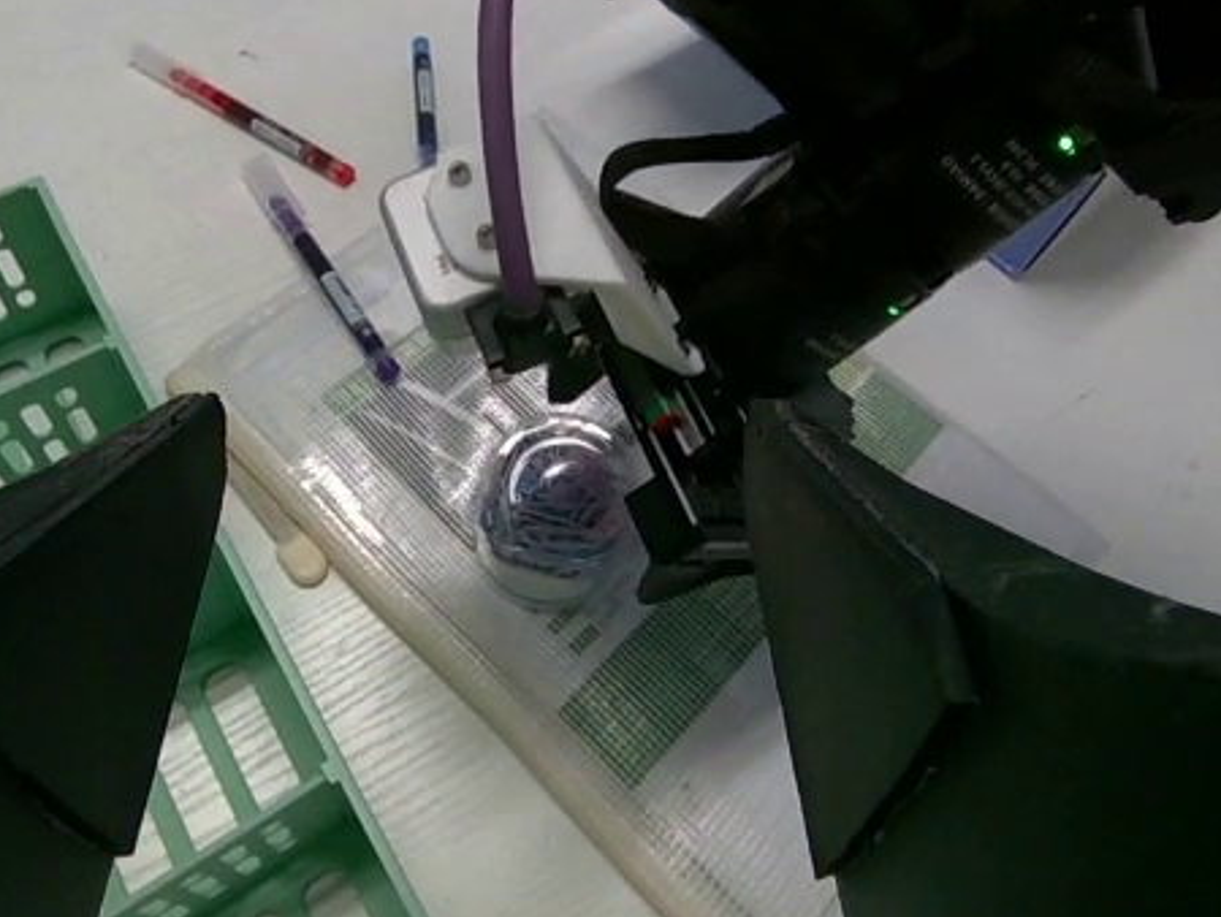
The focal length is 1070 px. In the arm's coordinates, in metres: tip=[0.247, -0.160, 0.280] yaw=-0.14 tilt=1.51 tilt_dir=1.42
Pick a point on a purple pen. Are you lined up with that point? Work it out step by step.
Purple pen: pixel (321, 267)
Going straight down, the gripper lands at: (426, 805)
Gap right in the image ~ -0.059 m
Gap up in the image ~ 0.218 m
Image right, in the arm's axes = (cos(yaw), sin(yaw)) = (cos(-0.14), sin(-0.14)) = (0.990, -0.140)
Image up, in the arm's axes = (-sin(yaw), cos(yaw)) = (0.140, 0.990)
Move = gap right * image right + gap up * image up = -0.059 * (0.990, -0.140) + 0.218 * (0.140, 0.990) = (-0.028, 0.224) m
Target = tip + move = (0.247, -0.160) + (-0.028, 0.224) = (0.219, 0.064) m
Distance to move = sqrt((-0.028)**2 + 0.224**2) = 0.226 m
Lined up (within 0.02 m)? 0.226 >= 0.02, so no
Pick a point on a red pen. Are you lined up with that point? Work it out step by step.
Red pen: pixel (242, 112)
Going straight down, the gripper lands at: (426, 805)
Gap right in the image ~ -0.109 m
Gap up in the image ~ 0.313 m
Image right, in the arm's axes = (cos(yaw), sin(yaw)) = (cos(-0.14), sin(-0.14)) = (0.990, -0.140)
Image up, in the arm's axes = (-sin(yaw), cos(yaw)) = (0.140, 0.990)
Move = gap right * image right + gap up * image up = -0.109 * (0.990, -0.140) + 0.313 * (0.140, 0.990) = (-0.064, 0.325) m
Target = tip + move = (0.247, -0.160) + (-0.064, 0.325) = (0.183, 0.165) m
Distance to move = sqrt((-0.064)**2 + 0.325**2) = 0.331 m
Lined up (within 0.02 m)? 0.331 >= 0.02, so no
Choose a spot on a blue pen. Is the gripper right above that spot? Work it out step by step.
Blue pen: pixel (424, 96)
Going straight down, the gripper lands at: (426, 805)
Gap right in the image ~ -0.020 m
Gap up in the image ~ 0.328 m
Image right, in the arm's axes = (cos(yaw), sin(yaw)) = (cos(-0.14), sin(-0.14)) = (0.990, -0.140)
Image up, in the arm's axes = (-sin(yaw), cos(yaw)) = (0.140, 0.990)
Move = gap right * image right + gap up * image up = -0.020 * (0.990, -0.140) + 0.328 * (0.140, 0.990) = (0.026, 0.328) m
Target = tip + move = (0.247, -0.160) + (0.026, 0.328) = (0.273, 0.168) m
Distance to move = sqrt(0.026**2 + 0.328**2) = 0.329 m
Lined up (within 0.02 m)? 0.329 >= 0.02, so no
